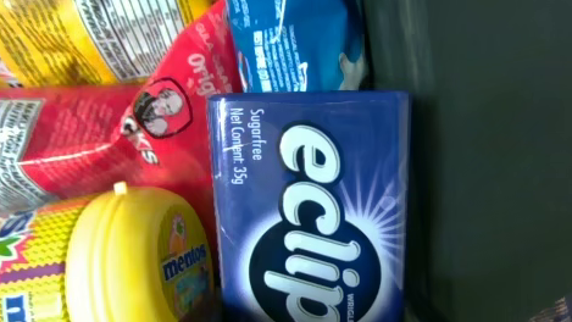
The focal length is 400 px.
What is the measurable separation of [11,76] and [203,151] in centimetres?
7.9

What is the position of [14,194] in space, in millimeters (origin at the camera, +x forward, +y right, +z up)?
(133, -89, -11)

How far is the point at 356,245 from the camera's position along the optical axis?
0.239ft

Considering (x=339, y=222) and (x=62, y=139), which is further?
(x=62, y=139)

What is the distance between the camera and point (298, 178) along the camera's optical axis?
7.1 cm

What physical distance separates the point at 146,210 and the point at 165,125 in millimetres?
29

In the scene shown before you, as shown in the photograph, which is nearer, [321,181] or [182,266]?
[321,181]

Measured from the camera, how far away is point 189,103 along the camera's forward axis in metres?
0.130

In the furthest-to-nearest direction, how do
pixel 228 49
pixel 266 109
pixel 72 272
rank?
pixel 228 49 > pixel 72 272 > pixel 266 109

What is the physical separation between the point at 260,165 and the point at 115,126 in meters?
0.083

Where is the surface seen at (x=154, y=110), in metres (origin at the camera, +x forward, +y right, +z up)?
(0.130, -0.042, 0.016)

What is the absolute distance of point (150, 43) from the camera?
142 mm

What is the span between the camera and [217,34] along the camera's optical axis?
0.130m

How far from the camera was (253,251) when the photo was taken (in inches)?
2.91

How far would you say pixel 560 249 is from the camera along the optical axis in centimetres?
12.3

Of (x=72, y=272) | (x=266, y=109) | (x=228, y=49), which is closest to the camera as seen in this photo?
(x=266, y=109)

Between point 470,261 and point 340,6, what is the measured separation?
0.083m

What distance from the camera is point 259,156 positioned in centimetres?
7.1

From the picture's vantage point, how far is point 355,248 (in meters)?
0.073

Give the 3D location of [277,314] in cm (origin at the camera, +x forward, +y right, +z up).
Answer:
(7.6, -0.2, -3.0)

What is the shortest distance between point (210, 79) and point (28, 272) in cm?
7.5

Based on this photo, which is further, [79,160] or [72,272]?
[79,160]
